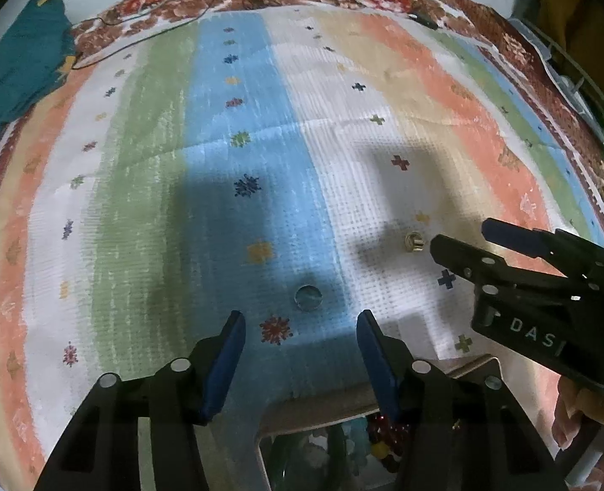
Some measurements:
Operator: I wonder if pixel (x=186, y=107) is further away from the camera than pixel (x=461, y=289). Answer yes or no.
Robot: Yes
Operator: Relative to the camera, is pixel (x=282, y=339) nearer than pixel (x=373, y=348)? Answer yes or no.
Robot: No
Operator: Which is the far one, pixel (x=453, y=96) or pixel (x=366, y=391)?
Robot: Of pixel (x=453, y=96) and pixel (x=366, y=391), the one sitting further away is pixel (x=453, y=96).
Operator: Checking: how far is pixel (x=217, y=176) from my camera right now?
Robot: From the viewpoint of this photo, pixel (x=217, y=176) is 0.213m away.
